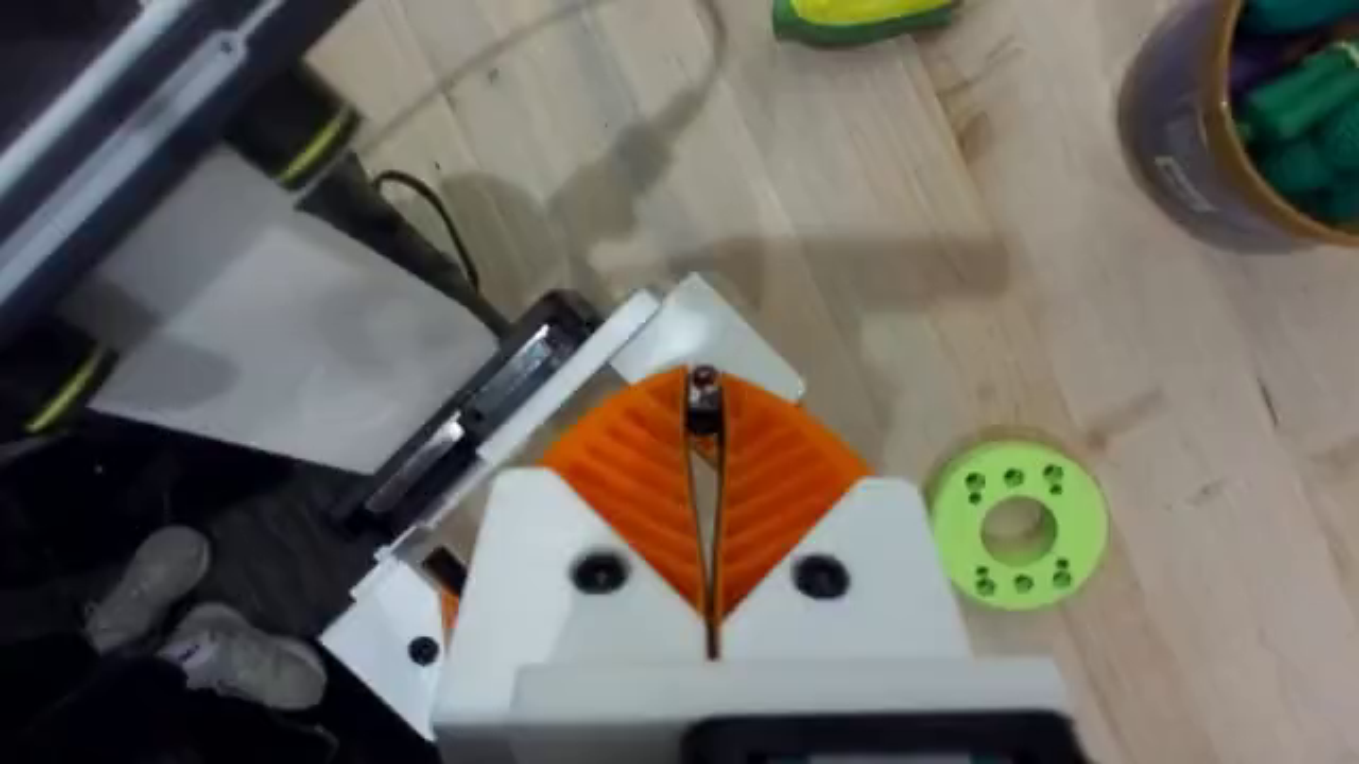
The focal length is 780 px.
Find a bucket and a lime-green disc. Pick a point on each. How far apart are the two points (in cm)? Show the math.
Bucket: at (1205, 183), depth ≈ 32.4 cm
Lime-green disc: at (1011, 480), depth ≈ 40.1 cm
Gap across the image ≈ 14.4 cm
Depth gap = 40.1 - 32.4 = 7.7 cm
Distance = √(gap across the image² + depth gap²) = √(14.4² + 7.7²) = 16.3 cm
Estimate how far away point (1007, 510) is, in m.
0.414
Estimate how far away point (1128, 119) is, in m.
0.373
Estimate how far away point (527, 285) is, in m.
0.423
